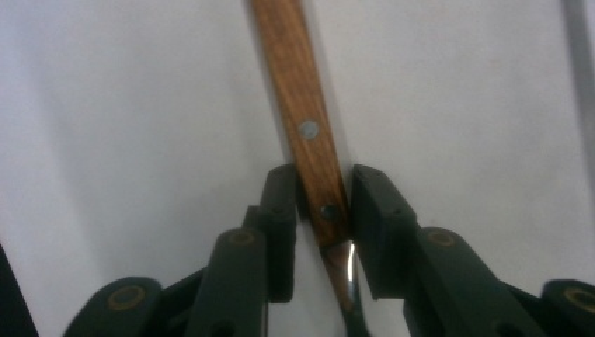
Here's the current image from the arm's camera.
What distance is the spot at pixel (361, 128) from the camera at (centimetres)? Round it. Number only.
11

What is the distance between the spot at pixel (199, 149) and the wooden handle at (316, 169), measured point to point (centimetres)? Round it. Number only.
5

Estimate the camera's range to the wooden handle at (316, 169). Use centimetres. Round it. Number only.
9

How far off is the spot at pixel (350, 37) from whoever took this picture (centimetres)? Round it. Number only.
10

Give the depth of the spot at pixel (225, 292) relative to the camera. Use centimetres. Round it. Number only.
5

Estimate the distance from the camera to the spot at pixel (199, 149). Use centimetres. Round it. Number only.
11

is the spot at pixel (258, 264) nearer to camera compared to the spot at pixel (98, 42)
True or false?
True

